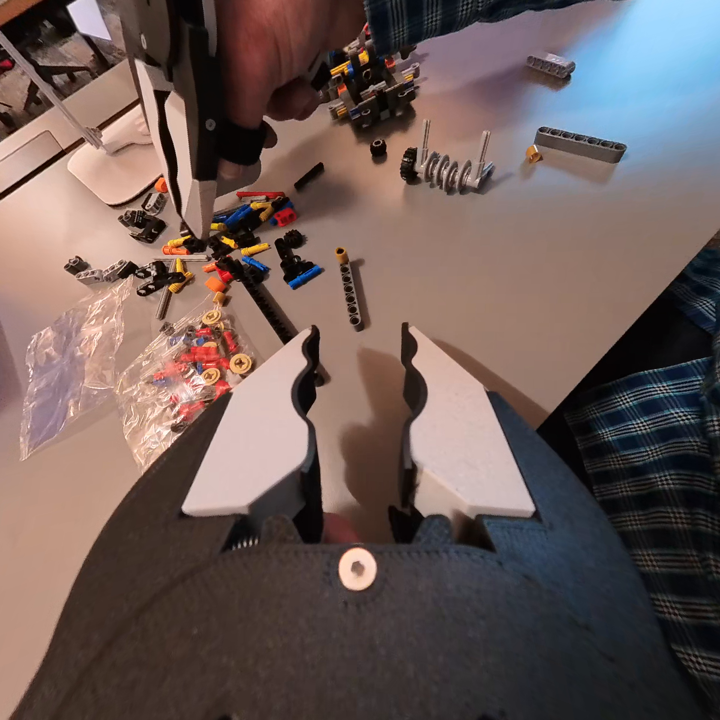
Query: Tell me the distance from the viewpoint to the surface at (640,159).
Result: Estimated at 7.5 inches.
Query: i need the depth for the surface at (660,8)
Result: The depth is 9.6 inches.
Query: Tell me which of the surface at (242,126) and the surface at (161,327) is more distant from the lens.
Result: My answer is the surface at (161,327).
Query: Compare the depth of the surface at (238,649) and the surface at (708,317); which is closer to the camera?
Result: The surface at (238,649) sits closer.
Query: Find the distance between the surface at (622,138) and the camera.
Result: Estimated at 7.8 inches.
Query: What is the Euclidean distance between the surface at (622,138) and the surface at (242,126)?
Result: Just about 9.6 inches.
